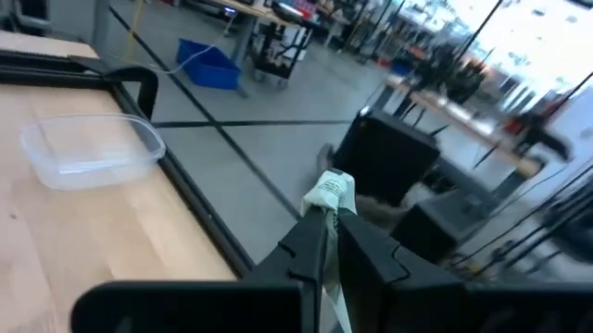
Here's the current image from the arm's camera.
Q: In the actual world, point (223, 142) is how far from point (75, 37)? In cm, please.
A: 135 centimeters
Q: In the actual world, point (460, 221) is how far from point (133, 153)? In cm, please.
A: 149 centimeters
Q: In the actual world, point (309, 166) is how far from point (433, 262)? In cm, please.
A: 124 centimeters
Q: How far away from the viewer does point (309, 166) sit? In cm, please.
A: 241 centimeters
Q: what depth is point (75, 37) at
In cm, please.
A: 217 centimeters
Q: Find the depth of point (460, 221). In cm, please.
A: 147 centimeters
Q: From where this photo was taken, how far away is point (433, 262)? In cm, please.
A: 138 centimeters
Q: Which lies at a shorter distance from the camera: point (133, 153) or point (223, 142)?
A: point (133, 153)
